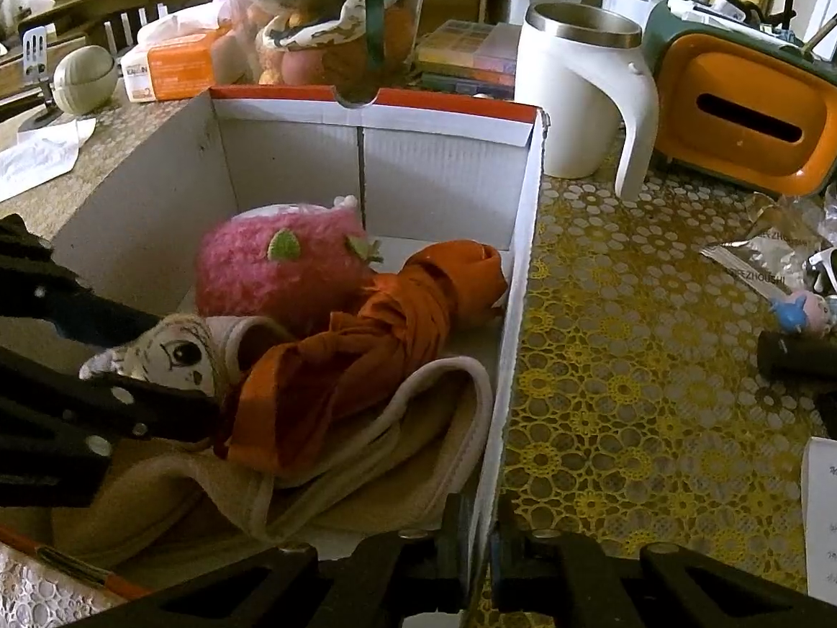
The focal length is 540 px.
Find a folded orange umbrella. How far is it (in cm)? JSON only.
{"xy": [373, 345], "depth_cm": 21.4}
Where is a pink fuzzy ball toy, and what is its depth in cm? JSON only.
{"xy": [273, 259], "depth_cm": 21.5}
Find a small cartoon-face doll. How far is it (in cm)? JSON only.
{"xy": [173, 353], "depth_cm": 17.2}
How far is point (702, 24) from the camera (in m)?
0.323
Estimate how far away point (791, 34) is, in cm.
33.0
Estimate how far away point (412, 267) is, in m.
0.252
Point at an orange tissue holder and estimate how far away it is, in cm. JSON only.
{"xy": [748, 108], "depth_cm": 36.3}
